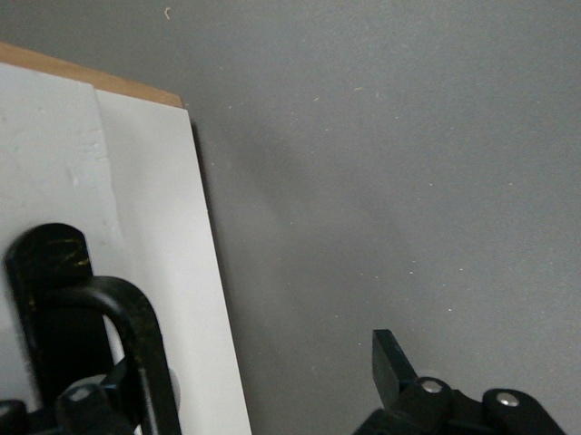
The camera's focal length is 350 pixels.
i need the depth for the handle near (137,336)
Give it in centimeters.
approx. 12.4 centimeters
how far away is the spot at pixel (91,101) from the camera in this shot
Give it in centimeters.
approx. 15.8 centimeters
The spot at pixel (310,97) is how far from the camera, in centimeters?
approx. 24.8 centimeters
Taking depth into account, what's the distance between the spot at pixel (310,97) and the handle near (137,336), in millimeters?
approx. 191 millimeters
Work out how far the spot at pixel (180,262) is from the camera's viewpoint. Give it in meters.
approx. 0.214 meters
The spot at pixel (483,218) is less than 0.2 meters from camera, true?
no
